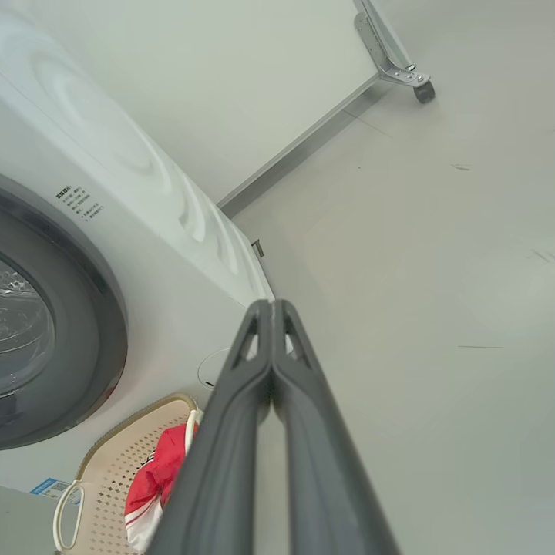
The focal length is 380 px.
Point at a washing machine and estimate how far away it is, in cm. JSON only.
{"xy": [15, 280], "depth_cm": 51.9}
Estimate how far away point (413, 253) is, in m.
0.700
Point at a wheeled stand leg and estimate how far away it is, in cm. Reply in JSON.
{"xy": [402, 75], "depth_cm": 99.2}
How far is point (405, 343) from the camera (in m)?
0.608
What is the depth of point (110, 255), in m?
0.511
